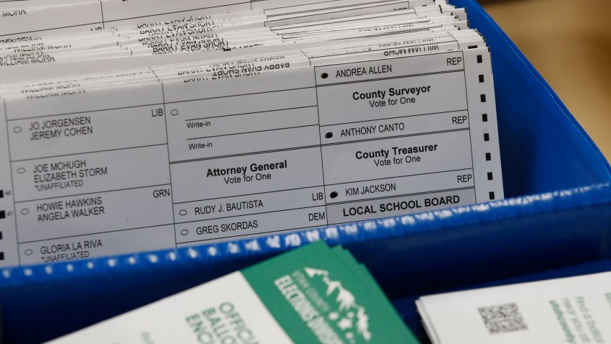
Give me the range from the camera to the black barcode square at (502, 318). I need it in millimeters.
About 412 millimeters
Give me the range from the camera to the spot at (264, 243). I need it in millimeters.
About 423 millimeters
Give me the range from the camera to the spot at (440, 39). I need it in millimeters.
About 492 millimeters
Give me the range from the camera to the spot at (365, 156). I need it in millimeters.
About 488 millimeters
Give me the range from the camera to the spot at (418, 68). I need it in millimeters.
About 486 millimeters
